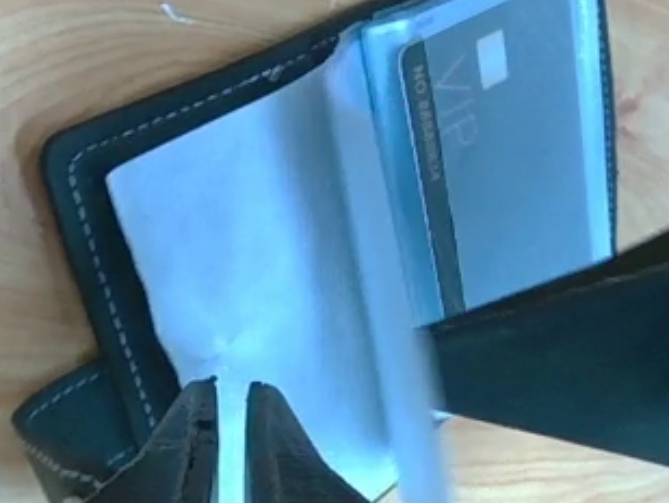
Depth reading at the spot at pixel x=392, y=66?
0.187 meters
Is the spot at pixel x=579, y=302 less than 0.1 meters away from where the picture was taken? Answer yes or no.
no
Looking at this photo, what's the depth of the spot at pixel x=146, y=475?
0.100 meters
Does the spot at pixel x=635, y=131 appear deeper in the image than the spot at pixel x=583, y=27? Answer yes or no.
yes
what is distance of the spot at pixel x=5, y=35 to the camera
0.143 meters
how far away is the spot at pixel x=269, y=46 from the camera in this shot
0.180 meters
